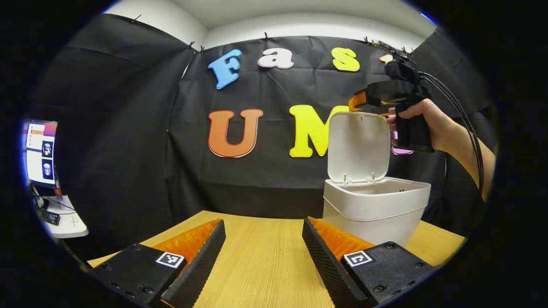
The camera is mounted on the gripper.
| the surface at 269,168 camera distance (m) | 0.734 |
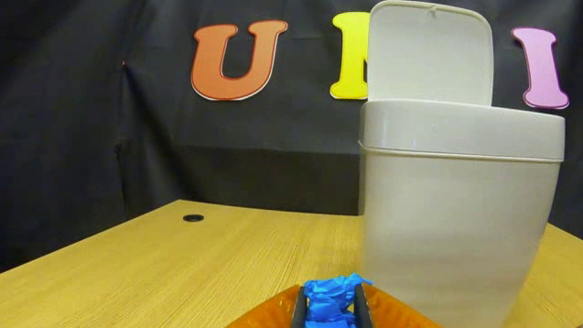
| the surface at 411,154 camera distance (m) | 0.192 |
